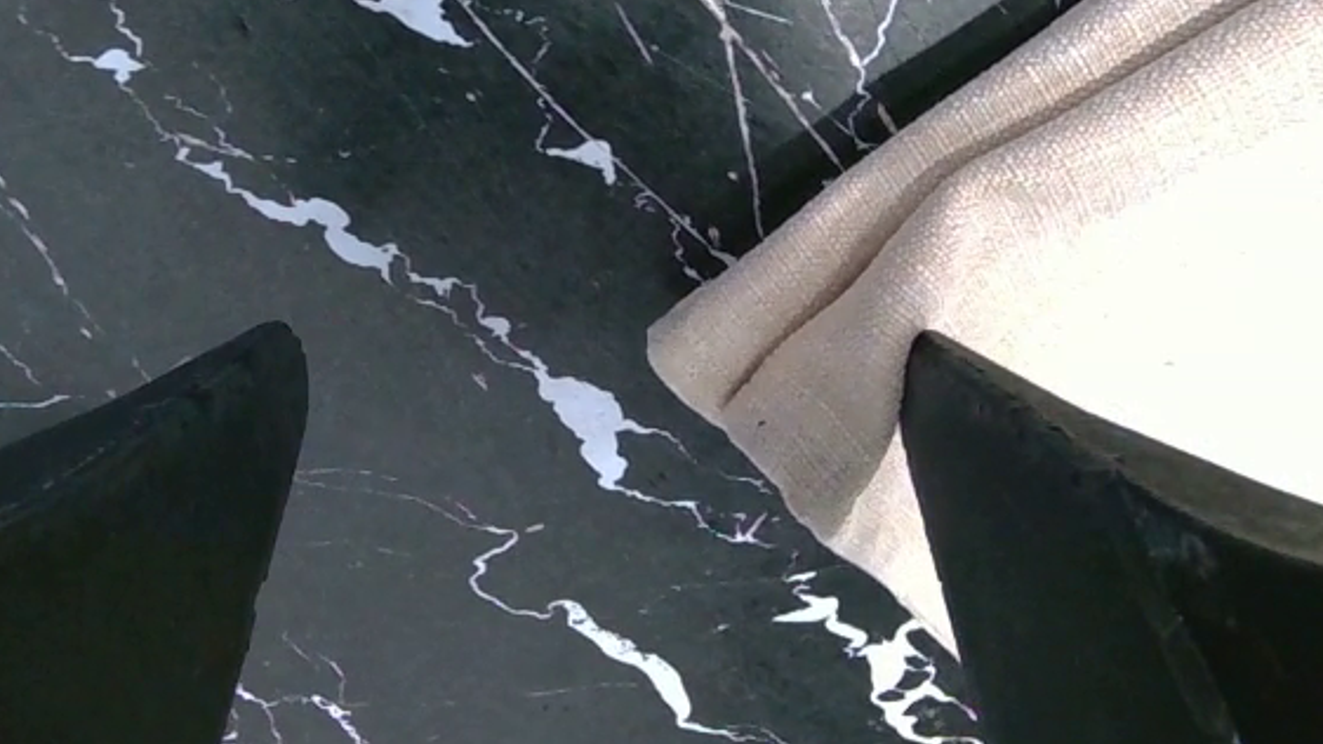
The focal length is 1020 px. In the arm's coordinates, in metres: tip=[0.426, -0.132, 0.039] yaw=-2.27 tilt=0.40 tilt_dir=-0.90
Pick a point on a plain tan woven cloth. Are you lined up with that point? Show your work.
Plain tan woven cloth: at (1253, 213)
Spot straight below the gripper: (589, 263)
Error right in the picture: about 0.105 m
Error up in the picture: about 0.012 m
Picture right, in the arm's axes = (cos(yaw), sin(yaw)) = (cos(-2.27), sin(-2.27)) = (-0.644, -0.765)
Picture up, in the arm's axes = (-sin(yaw), cos(yaw)) = (0.765, -0.644)
Move = error right * picture right + error up * picture up = 0.105 * (-0.644, -0.765) + 0.012 * (0.765, -0.644) = (-0.058, -0.088) m
Target = tip + move = (0.426, -0.132) + (-0.058, -0.088) = (0.368, -0.220) m
Distance to move = sqrt((-0.058)^2 + (-0.088)^2) = 0.105 m
Lined up (within 0.02 m)? 0.105 >= 0.02, so no
